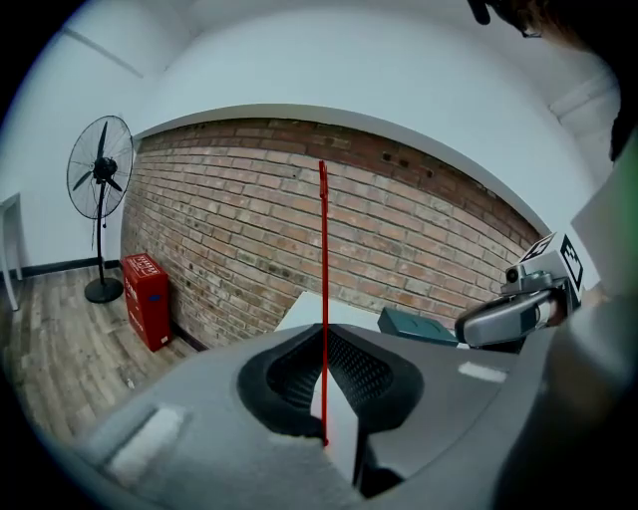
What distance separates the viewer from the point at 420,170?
50.1 cm

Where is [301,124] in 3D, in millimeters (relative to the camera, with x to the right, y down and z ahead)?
(-84, -573, 545)

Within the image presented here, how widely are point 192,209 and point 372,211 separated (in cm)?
89.7

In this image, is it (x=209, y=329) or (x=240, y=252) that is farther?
(x=209, y=329)

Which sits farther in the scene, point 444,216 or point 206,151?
point 206,151

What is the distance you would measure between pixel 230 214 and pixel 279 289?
0.41 m

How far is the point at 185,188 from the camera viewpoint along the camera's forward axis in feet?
2.14

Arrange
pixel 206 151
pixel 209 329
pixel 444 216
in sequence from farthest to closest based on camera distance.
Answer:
pixel 209 329 → pixel 206 151 → pixel 444 216

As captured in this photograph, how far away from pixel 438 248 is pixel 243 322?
943mm

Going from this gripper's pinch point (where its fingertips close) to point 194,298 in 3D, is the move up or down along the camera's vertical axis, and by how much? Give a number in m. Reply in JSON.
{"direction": "down", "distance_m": 0.212}

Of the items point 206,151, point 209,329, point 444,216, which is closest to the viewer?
point 444,216

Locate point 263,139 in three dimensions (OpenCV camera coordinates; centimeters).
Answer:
(-26.2, -52.2, 57.4)

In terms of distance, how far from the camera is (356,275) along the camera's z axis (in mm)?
570

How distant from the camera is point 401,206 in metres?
0.53

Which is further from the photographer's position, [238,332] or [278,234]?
[238,332]

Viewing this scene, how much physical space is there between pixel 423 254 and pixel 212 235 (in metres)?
0.94

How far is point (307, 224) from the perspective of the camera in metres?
0.58

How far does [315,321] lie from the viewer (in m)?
0.41

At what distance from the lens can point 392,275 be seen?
1.808 feet

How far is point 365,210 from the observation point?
1.792ft

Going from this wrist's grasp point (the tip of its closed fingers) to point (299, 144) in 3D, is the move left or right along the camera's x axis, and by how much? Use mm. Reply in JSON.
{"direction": "left", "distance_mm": 97}

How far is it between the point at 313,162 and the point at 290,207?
0.680 feet

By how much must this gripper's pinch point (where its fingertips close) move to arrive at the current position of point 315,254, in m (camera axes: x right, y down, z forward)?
(-0.028, -0.046, 0.474)

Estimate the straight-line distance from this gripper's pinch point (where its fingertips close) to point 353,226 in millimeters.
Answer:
487

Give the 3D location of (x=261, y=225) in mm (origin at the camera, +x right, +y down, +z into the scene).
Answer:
(-248, -114, 604)

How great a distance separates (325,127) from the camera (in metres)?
0.53

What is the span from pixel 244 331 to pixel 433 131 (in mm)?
1168
